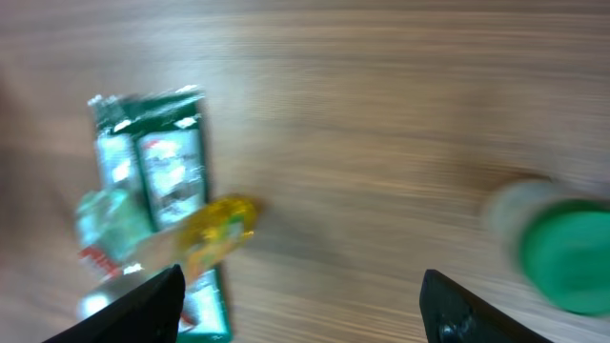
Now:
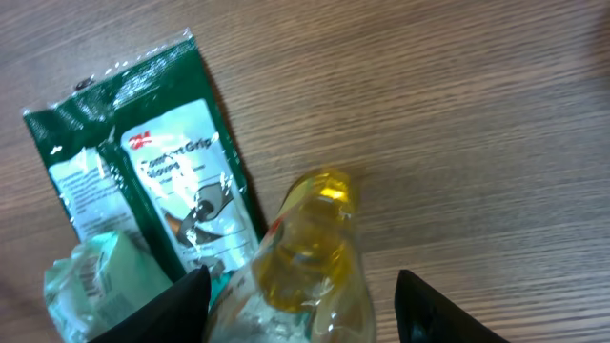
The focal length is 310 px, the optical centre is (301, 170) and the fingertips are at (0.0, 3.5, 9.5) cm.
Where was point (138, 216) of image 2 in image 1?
[140, 185]
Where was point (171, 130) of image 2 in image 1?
[171, 143]
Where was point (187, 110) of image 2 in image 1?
[184, 134]
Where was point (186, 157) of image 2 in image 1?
[175, 162]
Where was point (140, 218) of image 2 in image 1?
[141, 187]
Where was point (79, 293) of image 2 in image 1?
[98, 218]
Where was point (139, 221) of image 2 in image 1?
[140, 188]
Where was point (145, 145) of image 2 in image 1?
[155, 147]
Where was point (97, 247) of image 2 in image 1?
[112, 197]
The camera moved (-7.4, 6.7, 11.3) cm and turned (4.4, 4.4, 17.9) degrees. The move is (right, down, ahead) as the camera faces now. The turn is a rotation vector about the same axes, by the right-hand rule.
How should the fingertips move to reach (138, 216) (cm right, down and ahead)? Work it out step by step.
Match in image 1: (140, 185)
Lens distortion: small
With the camera's turn undone = (140, 185) rotated by (-4.4, -4.4, -17.9) degrees = (124, 265)
Shift in y = 265 − 216 = 49 px
Pixels from centre = 265 − 170 = 95 px
Depth = (focal length × move down − pixels from centre × move ahead) / shift = (310 × 6.7 − 95 × 11.3) / 49 = (2077 − 1073.5) / 49 = 1003.5 / 49 = 20.5 cm
Right of the camera = (x − centre x) × depth / focal length = (138 − 301) × 20.5 / 310 = -10.8 cm
Down from the camera = (y − centre y) × depth / focal length = (216 − 170) × 20.5 / 310 = 3.0 cm
Offset = (right, down, depth) − fingertips = (-10.8, 3.0, 20.5) − (0.0, 3.5, 9.5) = (-10.8, -0.5, 11.0) cm
Between the fingers? no
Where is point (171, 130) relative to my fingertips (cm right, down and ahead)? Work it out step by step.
Match in image 1: (171, 143)
Lens distortion: small
With the camera's turn undone = (171, 143) rotated by (-4.4, -4.4, -17.9) degrees = (144, 213)
Shift in y = 213 − 130 = 83 px
Pixels from centre = 213 − 170 = 43 px
Depth = (focal length × move down − pixels from centre × move ahead) / shift = (310 × 6.7 − 43 × 11.3) / 83 = (2077 − 485.9) / 83 = 1591.1 / 83 = 19.2 cm
Right of the camera = (x − centre x) × depth / focal length = (171 − 301) × 19.2 / 310 = -8.1 cm
Down from the camera = (y − centre y) × depth / focal length = (130 − 170) × 19.2 / 310 = -2.5 cm
Offset = (right, down, depth) − fingertips = (-8.1, -2.5, 19.2) − (0.0, 3.5, 9.5) = (-8.1, -6.0, 9.7) cm
Between the fingers? no
